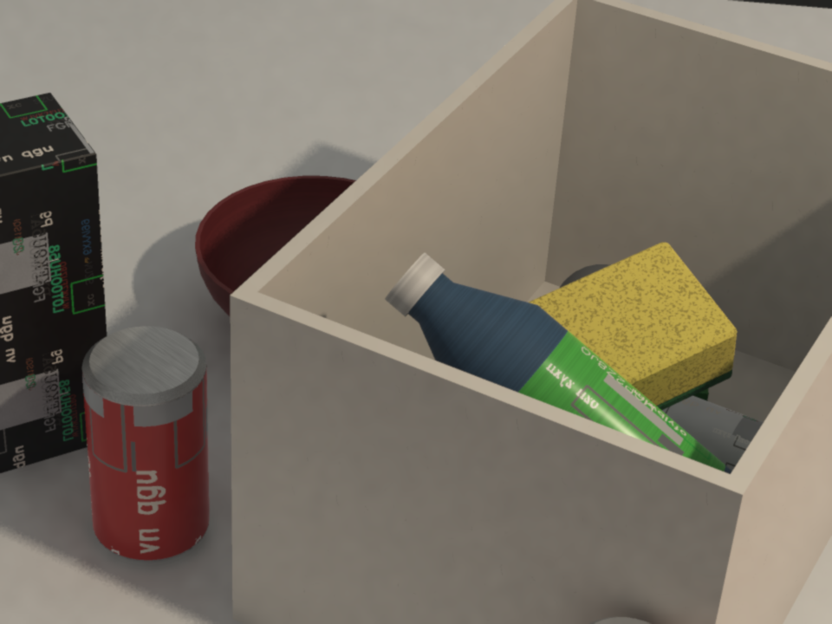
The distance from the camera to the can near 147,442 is 1007 millimeters.
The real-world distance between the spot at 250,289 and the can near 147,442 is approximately 144 millimeters.
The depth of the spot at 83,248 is 1053 millimeters.
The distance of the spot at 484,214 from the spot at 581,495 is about 323 millimeters.
